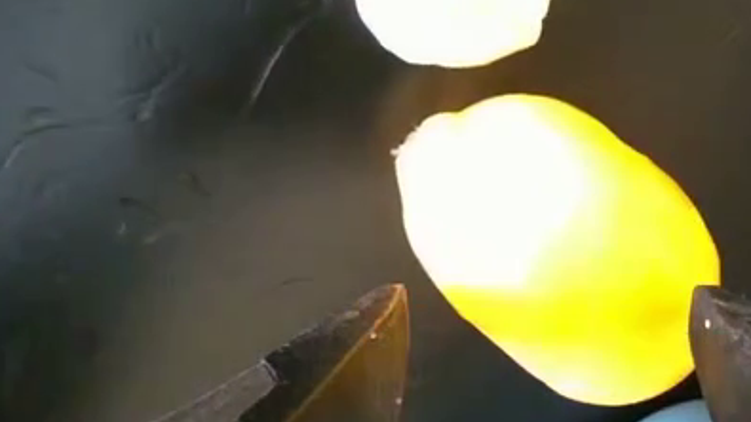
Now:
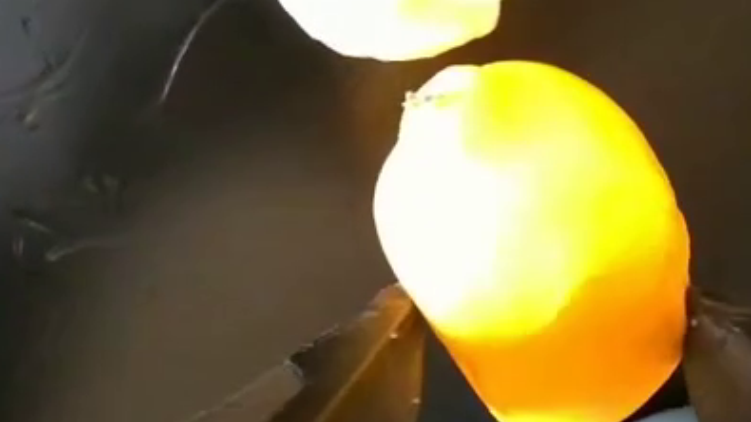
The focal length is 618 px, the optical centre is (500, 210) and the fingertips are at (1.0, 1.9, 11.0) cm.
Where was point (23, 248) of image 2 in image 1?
[125, 231]
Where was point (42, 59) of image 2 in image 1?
[159, 65]
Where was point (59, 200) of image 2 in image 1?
[158, 188]
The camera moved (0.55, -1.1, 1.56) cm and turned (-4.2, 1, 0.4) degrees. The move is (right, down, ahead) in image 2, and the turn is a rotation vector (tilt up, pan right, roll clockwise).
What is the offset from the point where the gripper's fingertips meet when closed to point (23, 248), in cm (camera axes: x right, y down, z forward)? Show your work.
Match in image 1: (125, 231)
Lens distortion: small
Corrected for the turn = (125, 231) rotated by (4.2, -1, -0.4) degrees = (110, 188)
Shift in x = 110 − 23 = 87 px
Pixels from centre = 110 − 500 = -390 px
Depth = (focal length × move right − pixels from centre × move ahead) / shift = (618 × 0.55 − (-390) × 1.56) / 87 = (339.9 − (-608.4)) / 87 = 948.3 / 87 = 10.9 cm
Right of the camera = (x − centre x) × depth / focal length = (23 − 500) × 10.9 / 618 = -8.4 cm
Down from the camera = (y − centre y) × depth / focal length = (248 − 210) × 10.9 / 618 = 0.7 cm
Offset = (right, down, depth) − fingertips = (-8.4, 0.7, 10.9) − (1.0, 1.9, 11.0) = (-9.4, -1.2, -0.1) cm
Between the fingers? no
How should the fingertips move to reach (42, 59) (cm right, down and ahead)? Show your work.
Match in image 1: (159, 65)
Lens distortion: small
Corrected for the turn = (159, 65) rotated by (4.2, -1, -0.4) degrees = (136, 17)
Shift in x = 136 − 42 = 94 px
Pixels from centre = 136 − 500 = -364 px
Depth = (focal length × move right − pixels from centre × move ahead) / shift = (618 × 0.55 − (-364) × 1.56) / 94 = (339.9 − (-567.84)) / 94 = 907.74 / 94 = 9.7 cm
Right of the camera = (x − centre x) × depth / focal length = (42 − 500) × 9.7 / 618 = -7.2 cm
Down from the camera = (y − centre y) × depth / focal length = (59 − 210) × 9.7 / 618 = -2.4 cm
Offset = (right, down, depth) − fingertips = (-7.2, -2.4, 9.7) − (1.0, 1.9, 11.0) = (-8.2, -4.3, -1.3) cm
Between the fingers? no
